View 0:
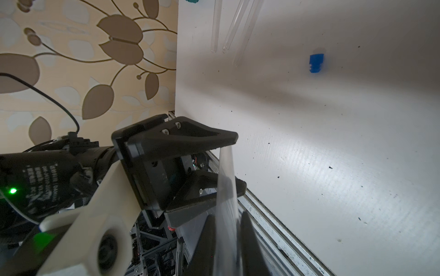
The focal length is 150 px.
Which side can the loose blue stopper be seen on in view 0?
right
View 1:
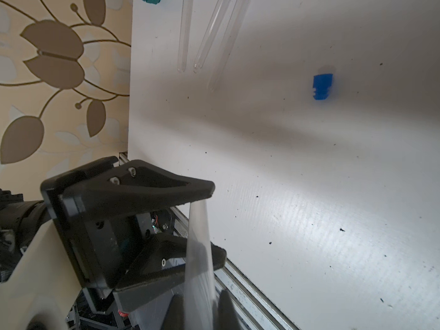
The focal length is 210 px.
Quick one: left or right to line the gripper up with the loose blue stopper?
right
